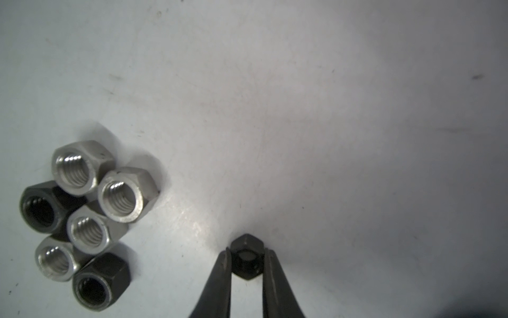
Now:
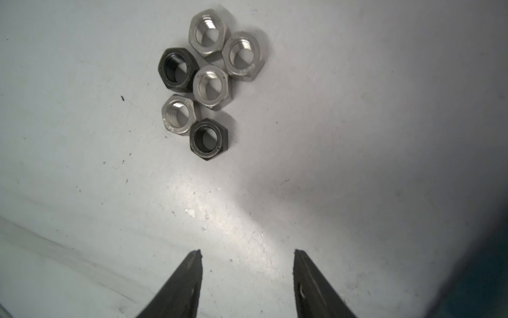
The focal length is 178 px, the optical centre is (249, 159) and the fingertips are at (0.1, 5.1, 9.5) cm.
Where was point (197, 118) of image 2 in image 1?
[80, 264]
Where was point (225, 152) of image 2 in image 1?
[128, 286]
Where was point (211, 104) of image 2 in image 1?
[93, 252]
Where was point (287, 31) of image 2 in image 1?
[182, 158]
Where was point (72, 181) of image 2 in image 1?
out of view
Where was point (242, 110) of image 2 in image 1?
[142, 241]
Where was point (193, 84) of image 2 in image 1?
[67, 229]
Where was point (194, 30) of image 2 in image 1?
[57, 172]
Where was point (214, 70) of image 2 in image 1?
[90, 216]
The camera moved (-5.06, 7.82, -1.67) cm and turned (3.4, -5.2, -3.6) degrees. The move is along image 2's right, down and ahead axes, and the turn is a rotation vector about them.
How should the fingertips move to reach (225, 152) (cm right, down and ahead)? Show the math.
In image 1: (128, 286)
Lens distortion: small
Corrected for the turn = (128, 286) rotated by (-3.4, 5.2, 3.6) degrees = (138, 287)
Parallax in y = 287 − 152 = 135 px
Pixels from centre = 287 − 159 = 128 px
Depth = (focal length × move down − pixels from centre × move ahead) / parallax = (178 × 7.82 − 128 × (-1.67)) / 135 = (1391.96 − (-213.76)) / 135 = 1605.72 / 135 = 11.9 cm
Right of the camera = (x − centre x) × depth / focal length = (225 − 249) × 11.9 / 178 = -1.6 cm
Down from the camera = (y − centre y) × depth / focal length = (152 − 159) × 11.9 / 178 = -0.5 cm
Offset = (right, down, depth) − fingertips = (-1.6, -0.5, 11.9) − (0.1, 5.1, 9.5) = (-1.7, -5.6, 2.4) cm
Between the fingers? no
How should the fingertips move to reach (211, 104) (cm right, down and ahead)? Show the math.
In image 1: (93, 252)
Lens distortion: small
Corrected for the turn = (93, 252) rotated by (-3.4, 5.2, 3.6) degrees = (110, 249)
Parallax in y = 249 − 104 = 145 px
Pixels from centre = 249 − 159 = 90 px
Depth = (focal length × move down − pixels from centre × move ahead) / parallax = (178 × 7.82 − 90 × (-1.67)) / 145 = (1391.96 − (-150.3)) / 145 = 1542.26 / 145 = 10.6 cm
Right of the camera ≈ -2.3 cm
Down from the camera ≈ -3.0 cm
Offset = (right, down, depth) − fingertips = (-2.3, -3.0, 10.6) − (0.1, 5.1, 9.5) = (-2.4, -8.1, 1.1) cm
Between the fingers? no
